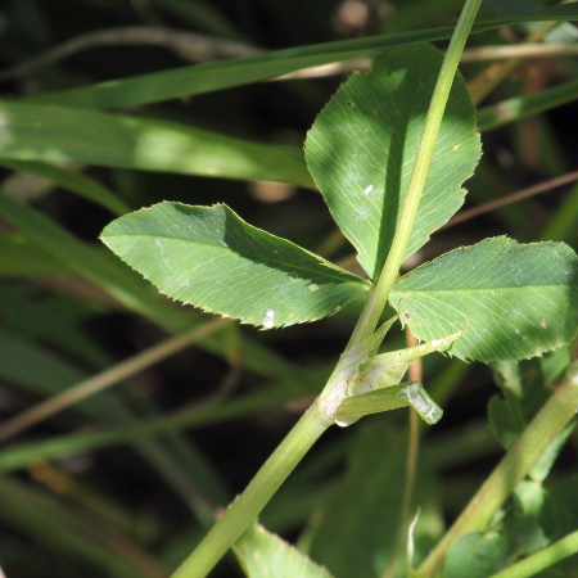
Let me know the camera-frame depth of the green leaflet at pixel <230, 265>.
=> 11.3cm
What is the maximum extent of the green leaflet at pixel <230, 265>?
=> 2.1cm
